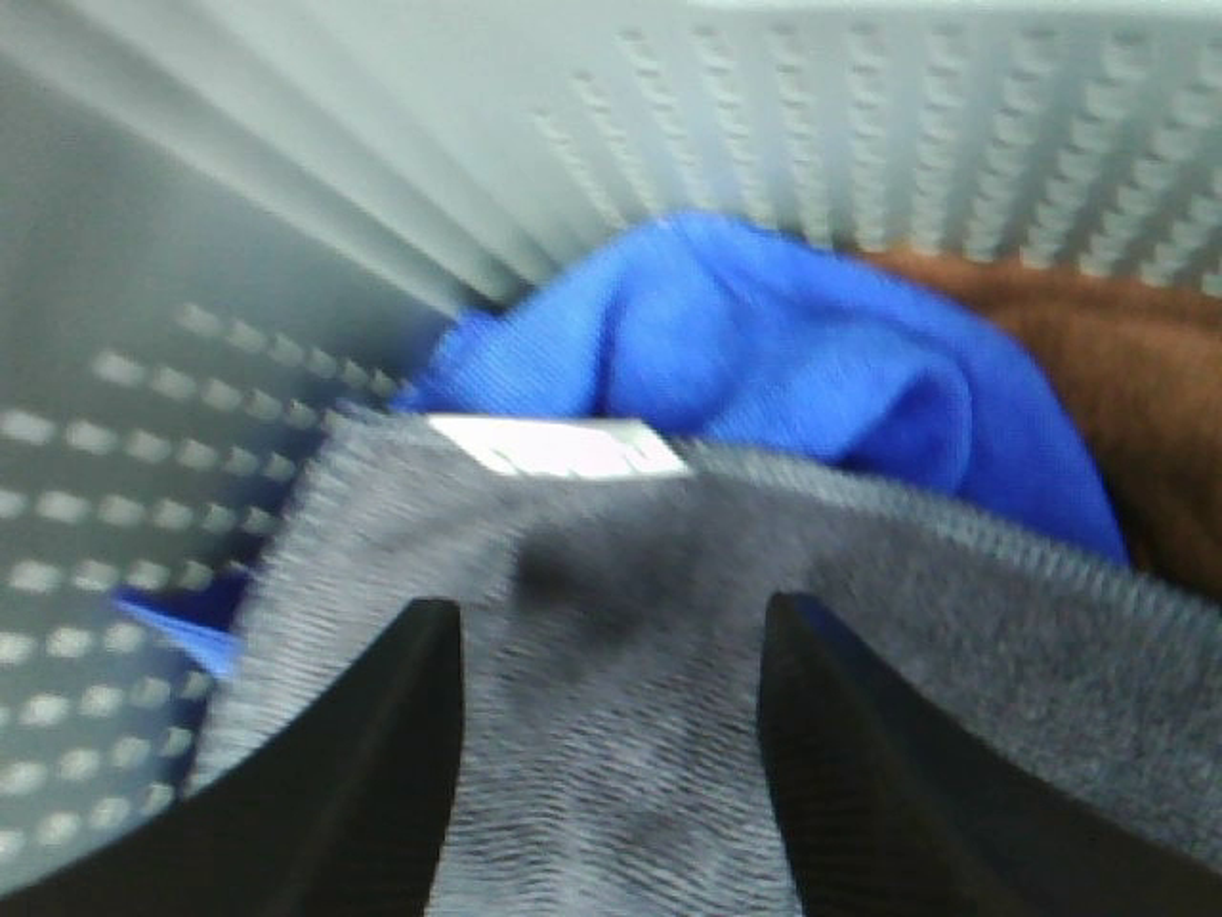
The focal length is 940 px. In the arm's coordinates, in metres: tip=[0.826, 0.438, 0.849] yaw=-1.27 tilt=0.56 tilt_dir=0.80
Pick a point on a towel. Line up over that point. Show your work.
Towel: pixel (631, 669)
Where the gripper would land: (654, 641)
Offset right in the image ≈ -0.004 m
Offset up in the image ≈ -0.005 m
Image right, in the arm's axes = (cos(yaw), sin(yaw)) = (cos(-1.27), sin(-1.27)) = (0.296, -0.955)
Image up, in the arm's axes = (-sin(yaw), cos(yaw)) = (0.955, 0.296)
Move = offset right × image right + offset up × image up = -0.004 × (0.296, -0.955) + (-0.005) × (0.955, 0.296) = (-0.006, 0.002) m
Target = tip + move = (0.826, 0.438) + (-0.006, 0.002) = (0.820, 0.440) m
Distance to move = √((-0.006)² + 0.002²) = 0.006 m
Lined up to begin with (within 0.02 m)? 0.006 < 0.02, so yes
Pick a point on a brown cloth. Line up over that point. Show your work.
Brown cloth: pixel (1106, 363)
Where the gripper would land: (654, 641)
Offset right in the image ≈ 0.074 m
Offset up in the image ≈ 0.048 m
Image right, in the arm's axes = (cos(yaw), sin(yaw)) = (cos(-1.27), sin(-1.27)) = (0.296, -0.955)
Image up, in the arm's axes = (-sin(yaw), cos(yaw)) = (0.955, 0.296)
Move = offset right × image right + offset up × image up = 0.074 × (0.296, -0.955) + 0.048 × (0.955, 0.296) = (0.068, -0.056) m
Target = tip + move = (0.826, 0.438) + (0.068, -0.056) = (0.894, 0.382) m
Distance to move = √(0.068² + (-0.056)²) = 0.088 m
Lined up to begin with (within 0.02 m)? 0.088 ≥ 0.02, so no
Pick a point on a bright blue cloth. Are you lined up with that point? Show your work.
Bright blue cloth: pixel (800, 363)
Where the gripper would land: (654, 641)
Offset right in the image ≈ 0.022 m
Offset up in the image ≈ 0.045 m
Image right, in the arm's axes = (cos(yaw), sin(yaw)) = (cos(-1.27), sin(-1.27)) = (0.296, -0.955)
Image up, in the arm's axes = (-sin(yaw), cos(yaw)) = (0.955, 0.296)
Move = offset right × image right + offset up × image up = 0.022 × (0.296, -0.955) + 0.045 × (0.955, 0.296) = (0.049, -0.008) m
Target = tip + move = (0.826, 0.438) + (0.049, -0.008) = (0.875, 0.430) m
Distance to move = √(0.049² + (-0.008)²) = 0.050 m
Lined up (within 0.02 m)? 0.050 ≥ 0.02, so no
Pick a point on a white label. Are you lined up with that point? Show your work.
White label: pixel (556, 447)
Where the gripper would land: (654, 641)
Offset right in the image ≈ -0.015 m
Offset up in the image ≈ 0.030 m
Image right, in the arm's axes = (cos(yaw), sin(yaw)) = (cos(-1.27), sin(-1.27)) = (0.296, -0.955)
Image up, in the arm's axes = (-sin(yaw), cos(yaw)) = (0.955, 0.296)
Move = offset right × image right + offset up × image up = -0.015 × (0.296, -0.955) + 0.030 × (0.955, 0.296) = (0.024, 0.023) m
Target = tip + move = (0.826, 0.438) + (0.024, 0.023) = (0.850, 0.461) m
Distance to move = √(0.024² + 0.023²) = 0.033 m
Lined up (within 0.02 m)? 0.033 ≥ 0.02, so no
